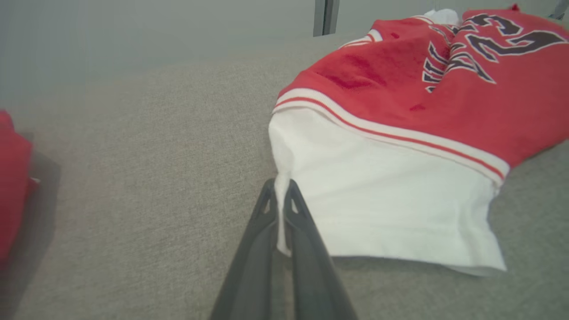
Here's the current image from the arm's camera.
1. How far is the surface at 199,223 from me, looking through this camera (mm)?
117
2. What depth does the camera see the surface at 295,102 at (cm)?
14.4
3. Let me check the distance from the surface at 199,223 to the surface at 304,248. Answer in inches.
2.8
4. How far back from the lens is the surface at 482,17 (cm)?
20.9
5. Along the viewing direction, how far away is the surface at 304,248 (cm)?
7.1
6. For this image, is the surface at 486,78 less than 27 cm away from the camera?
Yes
